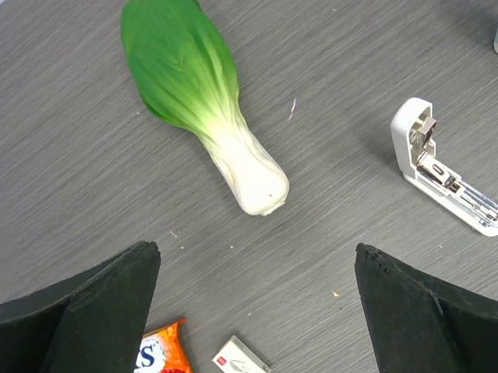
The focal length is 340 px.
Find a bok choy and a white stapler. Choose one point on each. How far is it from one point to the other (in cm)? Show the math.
Bok choy: at (179, 56), depth ~ 30.9 cm
White stapler: at (413, 124), depth ~ 23.1 cm
Offset across the image ~ 19.8 cm
Depth offset = 30.9 - 23.1 = 7.8 cm
Distance = sqrt(offset across the image**2 + depth offset**2) = sqrt(19.8**2 + 7.8**2) = 21.3 cm
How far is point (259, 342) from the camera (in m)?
0.355
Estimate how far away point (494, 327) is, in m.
0.062
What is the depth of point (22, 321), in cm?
6.5
